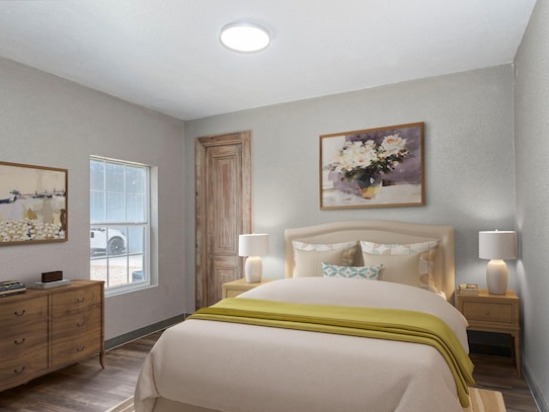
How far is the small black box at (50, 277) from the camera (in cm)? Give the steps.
Edge pixels: (41, 278), (63, 275)
Actual size: about 19.2 cm
Size in the image = sqrt((63 - 41)^2 + (278 - 275)^2) = 22 px
Focal length: about 370 px
Depth = focal length * actual size / size in the image = 370 * 19.2 / 22 = 322.9 cm
